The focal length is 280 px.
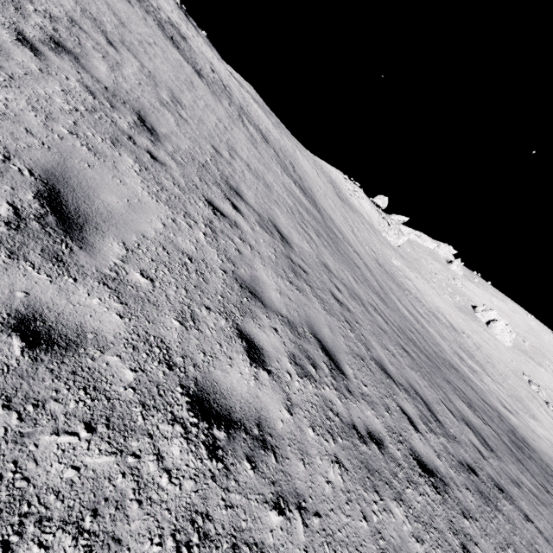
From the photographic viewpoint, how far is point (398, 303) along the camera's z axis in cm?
1991

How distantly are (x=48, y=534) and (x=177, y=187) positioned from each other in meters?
4.55

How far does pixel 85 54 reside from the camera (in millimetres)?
5766

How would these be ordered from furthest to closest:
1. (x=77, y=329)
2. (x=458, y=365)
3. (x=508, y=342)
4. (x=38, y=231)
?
(x=508, y=342) > (x=458, y=365) > (x=38, y=231) > (x=77, y=329)

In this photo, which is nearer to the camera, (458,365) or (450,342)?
(458,365)

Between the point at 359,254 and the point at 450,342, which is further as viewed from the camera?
the point at 450,342

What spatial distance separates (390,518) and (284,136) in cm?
3632

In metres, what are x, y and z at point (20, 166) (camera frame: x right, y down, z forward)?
(-2.38, -1.02, 2.57)

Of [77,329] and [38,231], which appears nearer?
[77,329]

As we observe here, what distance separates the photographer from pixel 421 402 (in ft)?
22.4

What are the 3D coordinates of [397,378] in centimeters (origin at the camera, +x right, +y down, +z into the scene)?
(294, 248, 674)

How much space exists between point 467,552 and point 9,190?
659 centimetres

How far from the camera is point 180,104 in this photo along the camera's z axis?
29.3ft

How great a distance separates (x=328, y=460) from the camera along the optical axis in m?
2.93

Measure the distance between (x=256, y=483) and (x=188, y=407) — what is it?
0.78 m

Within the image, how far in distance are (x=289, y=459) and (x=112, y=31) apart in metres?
11.8

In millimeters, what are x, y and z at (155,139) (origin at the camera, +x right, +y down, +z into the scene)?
(-2457, -2792, 5637)

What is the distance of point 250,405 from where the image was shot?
2.65 m

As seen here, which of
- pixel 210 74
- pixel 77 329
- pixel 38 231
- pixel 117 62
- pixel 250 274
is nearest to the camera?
pixel 77 329

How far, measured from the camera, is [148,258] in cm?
302

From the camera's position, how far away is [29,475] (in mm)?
1322

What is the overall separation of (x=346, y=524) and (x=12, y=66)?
21.3 feet

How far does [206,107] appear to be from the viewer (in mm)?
11516
